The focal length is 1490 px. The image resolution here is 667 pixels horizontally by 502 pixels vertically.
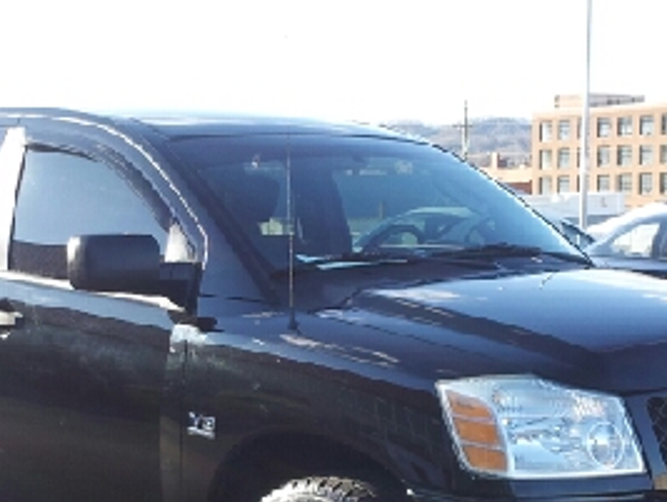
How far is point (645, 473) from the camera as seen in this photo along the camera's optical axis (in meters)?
3.86

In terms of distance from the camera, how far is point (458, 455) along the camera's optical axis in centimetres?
383

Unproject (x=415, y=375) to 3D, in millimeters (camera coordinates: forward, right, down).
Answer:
(3940, 216, 330)

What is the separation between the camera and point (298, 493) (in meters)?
4.11

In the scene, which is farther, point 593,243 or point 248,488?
point 593,243

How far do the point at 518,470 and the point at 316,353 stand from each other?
686 millimetres

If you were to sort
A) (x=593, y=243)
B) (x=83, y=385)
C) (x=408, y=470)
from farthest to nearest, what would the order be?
(x=593, y=243) → (x=83, y=385) → (x=408, y=470)

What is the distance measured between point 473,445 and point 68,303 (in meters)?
1.69

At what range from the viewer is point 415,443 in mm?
3892

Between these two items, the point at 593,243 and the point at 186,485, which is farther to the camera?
the point at 593,243

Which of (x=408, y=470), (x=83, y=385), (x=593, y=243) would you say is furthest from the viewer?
(x=593, y=243)

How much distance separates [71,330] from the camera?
4895mm

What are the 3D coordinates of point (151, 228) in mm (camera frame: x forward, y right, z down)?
(4830, -593, -73)

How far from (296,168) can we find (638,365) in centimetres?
159

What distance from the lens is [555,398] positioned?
3.87m

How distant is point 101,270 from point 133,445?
25.4 inches

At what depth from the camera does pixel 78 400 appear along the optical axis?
4845 millimetres

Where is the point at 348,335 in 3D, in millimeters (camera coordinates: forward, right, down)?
(4165, 41, 237)

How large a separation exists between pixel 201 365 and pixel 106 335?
1.58ft

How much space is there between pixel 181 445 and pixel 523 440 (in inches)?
45.8

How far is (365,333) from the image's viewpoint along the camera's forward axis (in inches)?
164

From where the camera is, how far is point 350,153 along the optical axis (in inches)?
212

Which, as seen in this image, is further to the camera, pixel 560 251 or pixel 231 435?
pixel 560 251
